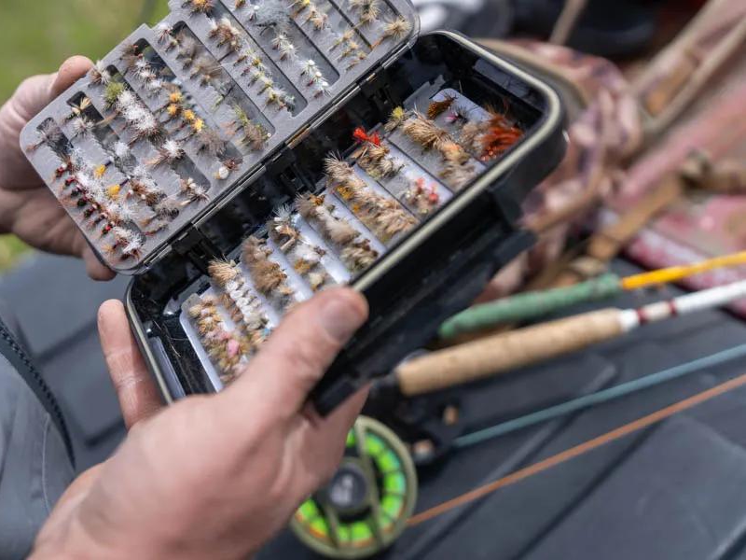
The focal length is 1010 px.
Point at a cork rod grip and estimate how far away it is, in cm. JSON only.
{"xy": [506, 352], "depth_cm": 67.9}
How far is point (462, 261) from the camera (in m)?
0.509
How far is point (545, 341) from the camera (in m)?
0.676
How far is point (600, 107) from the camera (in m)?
0.830
